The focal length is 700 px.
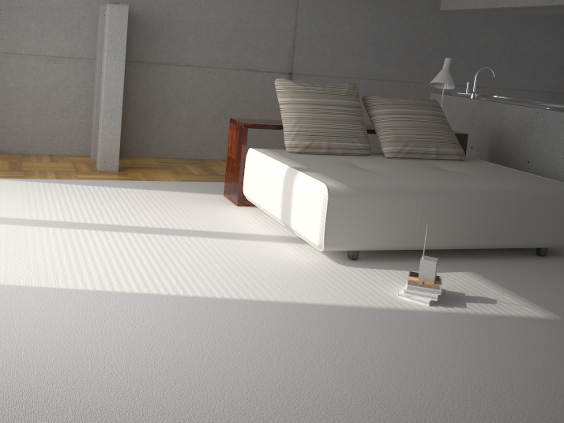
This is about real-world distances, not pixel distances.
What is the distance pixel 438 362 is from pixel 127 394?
4.69ft

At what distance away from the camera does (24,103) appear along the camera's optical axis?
7387 millimetres

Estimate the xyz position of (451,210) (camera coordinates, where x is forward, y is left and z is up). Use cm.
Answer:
(487, -115, 1)

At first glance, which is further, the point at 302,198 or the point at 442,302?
the point at 302,198

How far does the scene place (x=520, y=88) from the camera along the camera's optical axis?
9.74 meters

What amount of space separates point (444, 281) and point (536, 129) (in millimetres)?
2793

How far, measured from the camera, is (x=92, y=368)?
2.89m

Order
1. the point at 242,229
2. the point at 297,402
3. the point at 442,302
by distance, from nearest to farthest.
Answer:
the point at 297,402, the point at 442,302, the point at 242,229

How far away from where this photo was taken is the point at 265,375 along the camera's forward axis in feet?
9.88

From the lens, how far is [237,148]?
237 inches

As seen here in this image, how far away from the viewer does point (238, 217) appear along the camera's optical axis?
18.5 feet

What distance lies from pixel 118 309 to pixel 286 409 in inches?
45.5

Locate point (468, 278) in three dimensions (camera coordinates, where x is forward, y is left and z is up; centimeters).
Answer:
(464, -118, -42)

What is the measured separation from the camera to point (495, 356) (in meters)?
3.46

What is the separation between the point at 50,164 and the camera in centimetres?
703

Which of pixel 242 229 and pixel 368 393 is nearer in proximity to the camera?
pixel 368 393

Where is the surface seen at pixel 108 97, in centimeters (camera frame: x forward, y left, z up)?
(678, 172, 112)

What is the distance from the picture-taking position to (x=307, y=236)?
4.74 metres

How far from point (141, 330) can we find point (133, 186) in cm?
328

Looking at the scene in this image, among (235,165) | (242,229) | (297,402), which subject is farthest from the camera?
(235,165)

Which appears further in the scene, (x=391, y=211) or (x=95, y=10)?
(x=95, y=10)

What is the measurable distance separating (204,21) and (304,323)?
17.0 feet

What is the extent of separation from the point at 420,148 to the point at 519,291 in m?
1.88
